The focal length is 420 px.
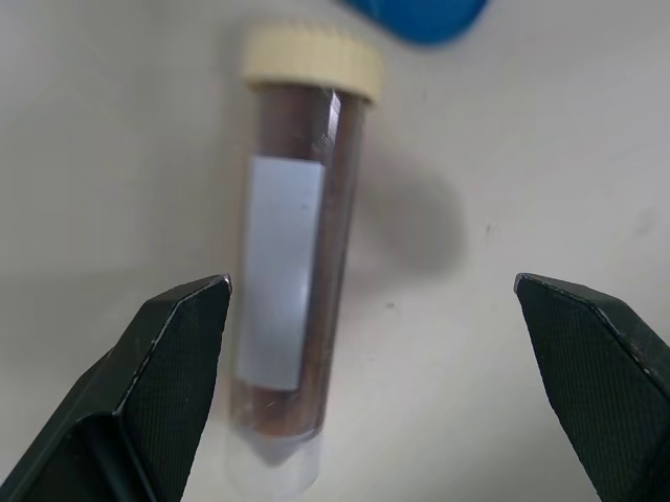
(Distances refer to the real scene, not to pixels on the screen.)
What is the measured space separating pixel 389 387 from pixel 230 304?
55mm

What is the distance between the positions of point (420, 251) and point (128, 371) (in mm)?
85

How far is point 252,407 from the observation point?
107 mm

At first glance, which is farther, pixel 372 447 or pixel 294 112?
pixel 372 447

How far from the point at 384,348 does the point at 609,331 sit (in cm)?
6.9

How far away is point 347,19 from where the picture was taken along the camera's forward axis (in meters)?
0.110

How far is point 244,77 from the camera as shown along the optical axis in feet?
0.318

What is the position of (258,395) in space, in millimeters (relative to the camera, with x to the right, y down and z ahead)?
(-19, 37, 105)

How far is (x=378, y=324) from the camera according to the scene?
0.126 meters

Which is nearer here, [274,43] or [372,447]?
[274,43]

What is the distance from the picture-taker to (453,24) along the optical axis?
4.32 inches

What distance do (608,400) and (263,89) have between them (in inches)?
3.61

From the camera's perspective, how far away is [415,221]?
12.1 cm

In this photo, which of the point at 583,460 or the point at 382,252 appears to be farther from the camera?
the point at 382,252

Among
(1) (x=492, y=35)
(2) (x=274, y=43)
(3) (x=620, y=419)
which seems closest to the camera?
(3) (x=620, y=419)

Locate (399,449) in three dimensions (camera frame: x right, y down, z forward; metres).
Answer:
(0.021, 0.063, 0.131)

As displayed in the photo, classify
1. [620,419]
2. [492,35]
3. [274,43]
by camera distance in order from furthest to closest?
[492,35], [274,43], [620,419]

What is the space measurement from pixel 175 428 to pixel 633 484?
7.3cm

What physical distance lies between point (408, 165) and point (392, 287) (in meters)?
0.036

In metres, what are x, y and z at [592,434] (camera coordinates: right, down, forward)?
(0.045, 0.032, 0.072)

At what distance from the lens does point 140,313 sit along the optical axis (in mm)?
72

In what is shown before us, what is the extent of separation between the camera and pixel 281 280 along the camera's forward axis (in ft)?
0.320

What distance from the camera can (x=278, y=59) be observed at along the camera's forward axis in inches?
3.51
